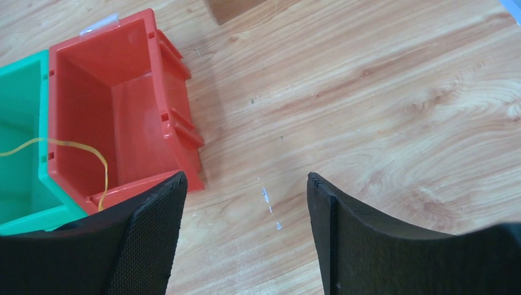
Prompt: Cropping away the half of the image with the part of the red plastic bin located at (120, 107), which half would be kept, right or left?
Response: Right

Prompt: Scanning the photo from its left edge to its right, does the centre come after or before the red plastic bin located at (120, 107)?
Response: After

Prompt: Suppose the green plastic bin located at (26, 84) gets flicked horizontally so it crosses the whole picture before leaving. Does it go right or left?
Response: Right

